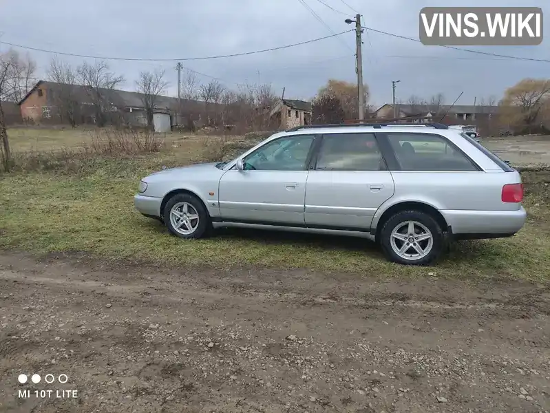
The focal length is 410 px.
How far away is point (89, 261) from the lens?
482cm

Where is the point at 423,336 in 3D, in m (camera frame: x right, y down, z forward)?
(1.14, 1.00, 3.15)

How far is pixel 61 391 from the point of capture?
249cm

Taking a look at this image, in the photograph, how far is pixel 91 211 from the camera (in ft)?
24.6

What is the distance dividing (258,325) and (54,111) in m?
63.3

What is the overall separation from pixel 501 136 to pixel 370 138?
45.9 metres

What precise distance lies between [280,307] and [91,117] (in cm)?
5788

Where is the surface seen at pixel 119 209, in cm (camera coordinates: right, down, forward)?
(-289, 6, 766)

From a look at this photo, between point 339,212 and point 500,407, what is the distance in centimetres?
279

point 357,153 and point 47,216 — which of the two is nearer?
point 357,153

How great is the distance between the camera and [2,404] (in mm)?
2367

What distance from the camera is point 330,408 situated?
7.74 feet

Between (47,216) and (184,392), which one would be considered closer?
(184,392)

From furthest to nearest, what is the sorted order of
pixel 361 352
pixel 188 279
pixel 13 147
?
pixel 13 147 → pixel 188 279 → pixel 361 352

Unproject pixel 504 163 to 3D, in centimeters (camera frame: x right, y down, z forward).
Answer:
(261, -49, 469)

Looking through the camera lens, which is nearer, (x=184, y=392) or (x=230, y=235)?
(x=184, y=392)

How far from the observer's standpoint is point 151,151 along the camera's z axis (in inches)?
625

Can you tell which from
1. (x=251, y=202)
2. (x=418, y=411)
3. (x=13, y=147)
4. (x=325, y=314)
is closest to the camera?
(x=418, y=411)

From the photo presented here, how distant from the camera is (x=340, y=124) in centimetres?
528

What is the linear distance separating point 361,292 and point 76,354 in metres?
2.50

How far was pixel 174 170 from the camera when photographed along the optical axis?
604 centimetres

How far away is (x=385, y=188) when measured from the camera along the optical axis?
4.68 meters

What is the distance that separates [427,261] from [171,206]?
3390mm
